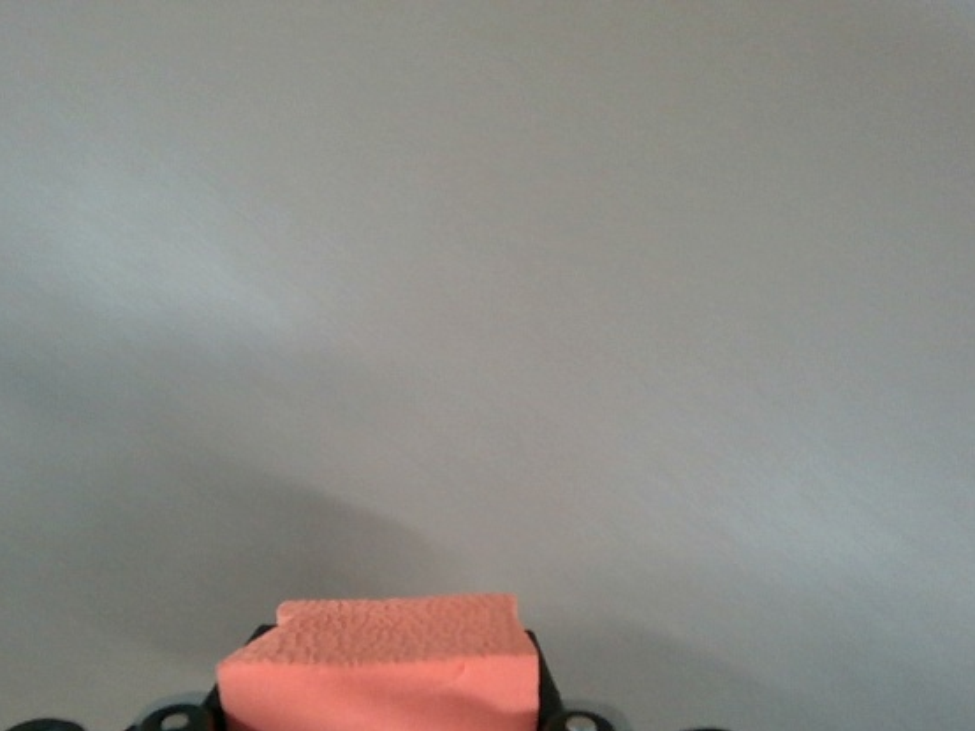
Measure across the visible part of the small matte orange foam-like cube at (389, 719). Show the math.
Physical size ≈ 5.5 cm
Edges: (227, 719), (535, 719)
Apparent size = 535 − 227 = 308 px
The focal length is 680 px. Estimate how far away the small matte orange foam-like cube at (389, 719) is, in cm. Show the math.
Distance from the camera = focal length × physical size / apparent size = 680 × 5.5 / 308 = 12.1 cm
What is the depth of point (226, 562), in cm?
26.5
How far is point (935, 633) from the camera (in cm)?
24.1
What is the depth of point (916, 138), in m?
0.245
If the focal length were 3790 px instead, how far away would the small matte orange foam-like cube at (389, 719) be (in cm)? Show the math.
Distance from the camera = focal length × physical size / apparent size = 3790 × 5.5 / 308 = 67.7 cm
